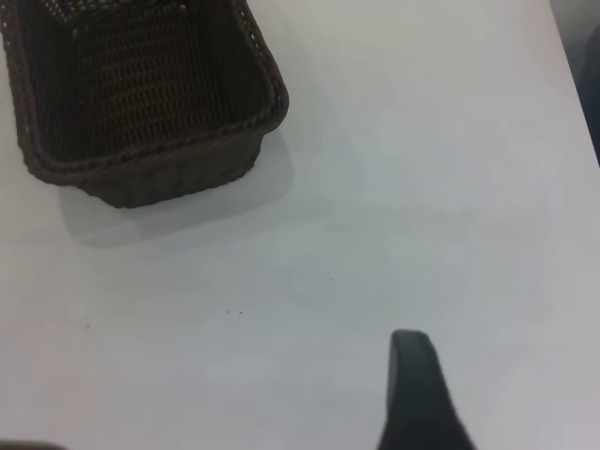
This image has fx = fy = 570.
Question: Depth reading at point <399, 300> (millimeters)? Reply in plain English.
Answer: The z-distance from the camera to point <399, 300> is 466 mm.

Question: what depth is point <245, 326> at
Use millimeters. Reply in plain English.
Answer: The estimated depth of point <245, 326> from the camera is 449 mm.

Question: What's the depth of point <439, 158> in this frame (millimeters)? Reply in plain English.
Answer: The range from the camera to point <439, 158> is 542 mm.

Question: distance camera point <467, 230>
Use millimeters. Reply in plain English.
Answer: Point <467, 230> appears at a camera distance of 503 mm.

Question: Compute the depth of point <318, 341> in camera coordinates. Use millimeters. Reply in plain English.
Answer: The distance from the camera to point <318, 341> is 445 mm.

